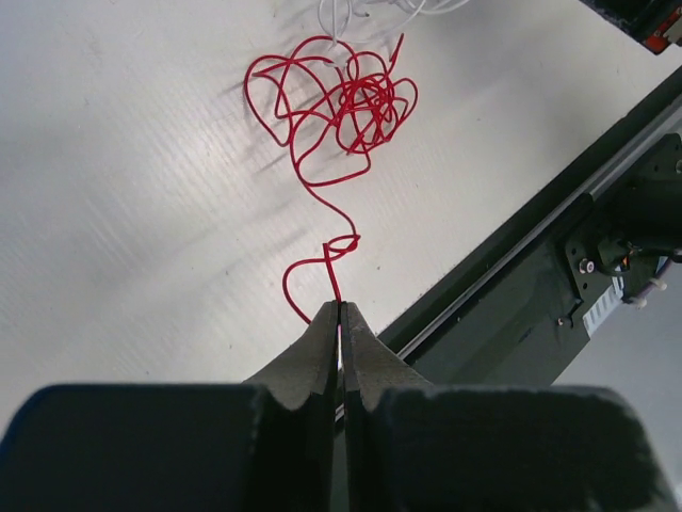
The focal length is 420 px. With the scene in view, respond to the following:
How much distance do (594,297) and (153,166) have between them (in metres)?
0.395

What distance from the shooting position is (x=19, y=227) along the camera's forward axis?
193 millimetres

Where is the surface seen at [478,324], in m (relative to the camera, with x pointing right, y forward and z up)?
(0.110, 0.339, -0.050)

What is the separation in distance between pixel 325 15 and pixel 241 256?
15.0 centimetres

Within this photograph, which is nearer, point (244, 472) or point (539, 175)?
point (244, 472)

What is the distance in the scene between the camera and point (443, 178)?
0.302 metres

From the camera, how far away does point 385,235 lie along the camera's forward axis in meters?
0.287

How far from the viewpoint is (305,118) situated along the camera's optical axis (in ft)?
0.814

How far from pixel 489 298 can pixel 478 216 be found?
6.8cm

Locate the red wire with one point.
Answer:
[341,107]

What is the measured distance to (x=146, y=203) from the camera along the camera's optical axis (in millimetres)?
216

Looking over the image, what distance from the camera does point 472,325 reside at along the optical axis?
336mm

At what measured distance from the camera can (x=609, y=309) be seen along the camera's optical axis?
41.9 cm

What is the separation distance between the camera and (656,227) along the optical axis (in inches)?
14.22

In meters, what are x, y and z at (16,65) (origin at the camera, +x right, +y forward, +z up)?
(-0.145, 0.183, 0.087)

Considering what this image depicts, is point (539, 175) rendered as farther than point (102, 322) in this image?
Yes

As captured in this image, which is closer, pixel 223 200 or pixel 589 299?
pixel 223 200

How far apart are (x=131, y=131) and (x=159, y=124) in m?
0.014
